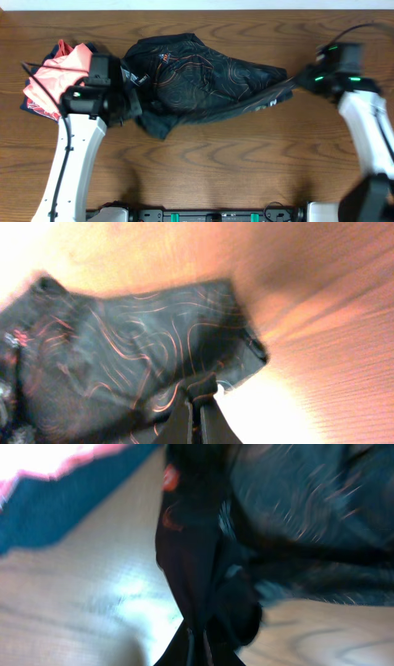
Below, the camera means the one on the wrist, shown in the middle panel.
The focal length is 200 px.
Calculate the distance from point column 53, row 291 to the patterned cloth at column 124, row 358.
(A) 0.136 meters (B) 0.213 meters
(B) 0.213 meters
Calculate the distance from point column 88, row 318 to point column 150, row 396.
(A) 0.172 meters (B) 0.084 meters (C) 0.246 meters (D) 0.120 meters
(A) 0.172 meters
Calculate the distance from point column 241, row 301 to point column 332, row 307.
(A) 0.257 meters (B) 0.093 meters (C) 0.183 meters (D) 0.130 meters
(B) 0.093 meters
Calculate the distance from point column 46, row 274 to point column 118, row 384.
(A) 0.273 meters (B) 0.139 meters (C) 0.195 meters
(A) 0.273 meters
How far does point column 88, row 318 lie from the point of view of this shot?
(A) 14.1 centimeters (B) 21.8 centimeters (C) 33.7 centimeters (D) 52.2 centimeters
(C) 33.7 centimeters
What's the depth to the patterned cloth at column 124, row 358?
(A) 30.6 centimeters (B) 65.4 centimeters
(A) 30.6 centimeters
